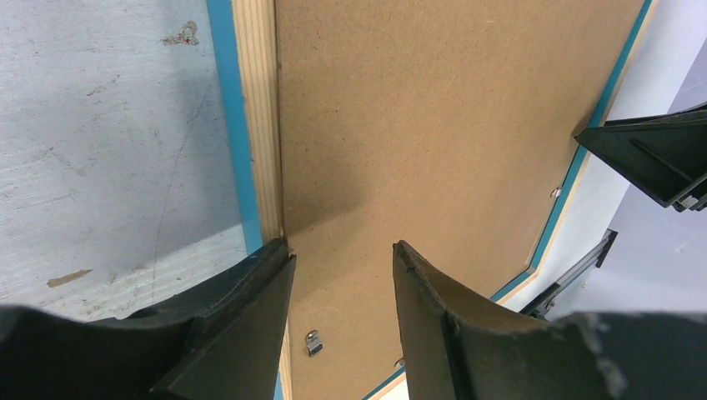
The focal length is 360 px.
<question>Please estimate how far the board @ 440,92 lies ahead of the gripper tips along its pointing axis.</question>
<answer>7 cm</answer>
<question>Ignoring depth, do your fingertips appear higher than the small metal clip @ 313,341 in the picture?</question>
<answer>Yes</answer>
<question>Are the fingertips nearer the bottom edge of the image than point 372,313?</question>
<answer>No</answer>
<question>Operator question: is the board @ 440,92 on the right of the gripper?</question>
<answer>Yes</answer>
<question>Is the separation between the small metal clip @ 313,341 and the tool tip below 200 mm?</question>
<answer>Yes</answer>
